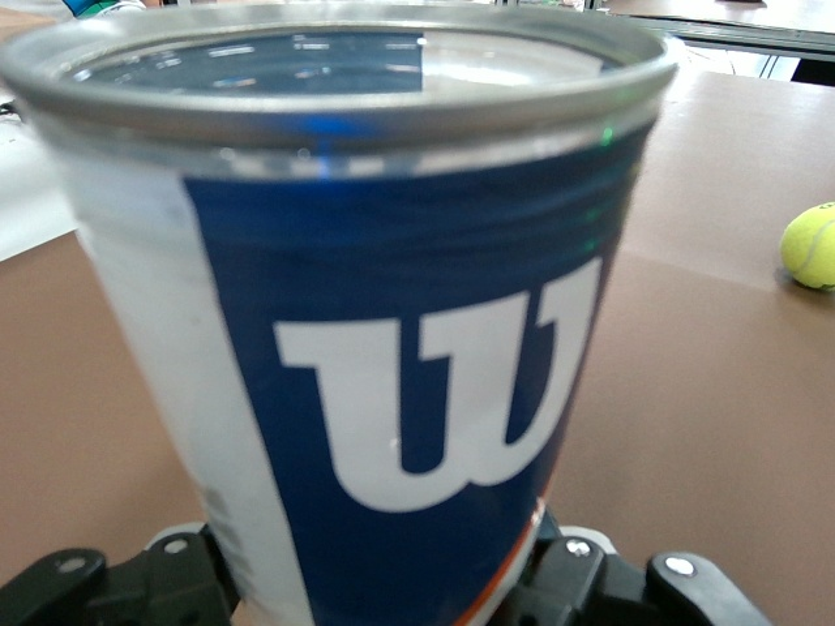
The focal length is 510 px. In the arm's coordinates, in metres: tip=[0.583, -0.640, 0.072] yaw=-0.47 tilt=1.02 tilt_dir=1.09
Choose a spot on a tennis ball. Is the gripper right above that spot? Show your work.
Tennis ball: pixel (813, 245)
Spot straight below the gripper: (394, 607)
Offset right in the picture ~ 0.297 m
Offset up in the picture ~ 0.227 m
Picture right, in the arm's axes = (cos(yaw), sin(yaw)) = (cos(-0.47), sin(-0.47)) = (0.892, -0.453)
Picture up, in the arm's axes = (-sin(yaw), cos(yaw)) = (0.453, 0.892)
Move = offset right * picture right + offset up * picture up = 0.297 * (0.892, -0.453) + 0.227 * (0.453, 0.892) = (0.368, 0.068) m
Target = tip + move = (0.583, -0.640) + (0.368, 0.068) = (0.951, -0.572) m
Distance to move = sqrt(0.368**2 + 0.068**2) = 0.374 m
Lined up (within 0.02 m)? 0.374 >= 0.02, so no
